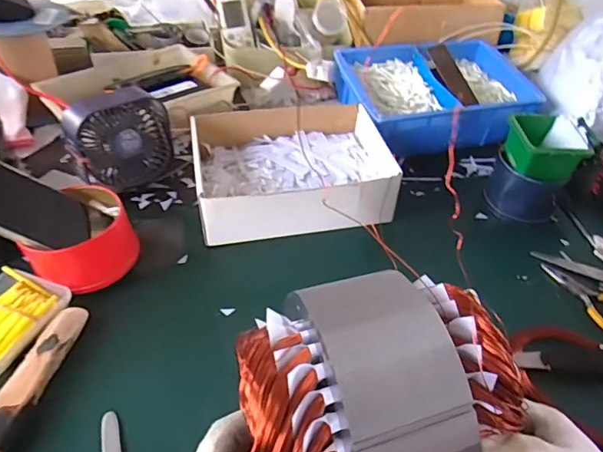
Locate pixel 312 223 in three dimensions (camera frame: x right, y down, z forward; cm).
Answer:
(1.5, -0.3, 56.5)

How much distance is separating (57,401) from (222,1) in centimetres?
66.4

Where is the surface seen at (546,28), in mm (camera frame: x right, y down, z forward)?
(455, -366, 820)

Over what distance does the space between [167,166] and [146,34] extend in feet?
1.23

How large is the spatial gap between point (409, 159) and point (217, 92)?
317mm

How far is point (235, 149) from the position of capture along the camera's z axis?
66.7 cm

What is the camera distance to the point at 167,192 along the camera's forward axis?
64.4cm

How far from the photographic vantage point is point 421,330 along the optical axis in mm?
257

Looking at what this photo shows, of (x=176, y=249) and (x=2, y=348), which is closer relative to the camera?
(x=2, y=348)

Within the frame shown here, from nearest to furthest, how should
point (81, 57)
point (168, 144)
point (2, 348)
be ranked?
point (2, 348)
point (168, 144)
point (81, 57)

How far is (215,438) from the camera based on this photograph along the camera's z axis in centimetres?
27.1

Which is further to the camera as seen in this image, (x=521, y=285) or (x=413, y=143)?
(x=413, y=143)

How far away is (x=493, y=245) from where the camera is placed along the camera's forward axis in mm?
589

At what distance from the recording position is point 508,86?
0.77 meters

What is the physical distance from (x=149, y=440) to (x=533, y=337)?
386 mm

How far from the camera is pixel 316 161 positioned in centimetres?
63.4

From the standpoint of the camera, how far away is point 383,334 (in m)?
0.25

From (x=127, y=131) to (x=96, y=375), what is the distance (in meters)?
0.30

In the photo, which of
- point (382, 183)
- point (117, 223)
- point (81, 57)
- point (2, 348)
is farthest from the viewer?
point (81, 57)

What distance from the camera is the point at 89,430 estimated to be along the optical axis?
414mm

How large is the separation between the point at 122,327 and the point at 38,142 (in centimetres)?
38.2

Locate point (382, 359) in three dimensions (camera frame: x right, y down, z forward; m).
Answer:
(0.044, 0.071, 0.247)
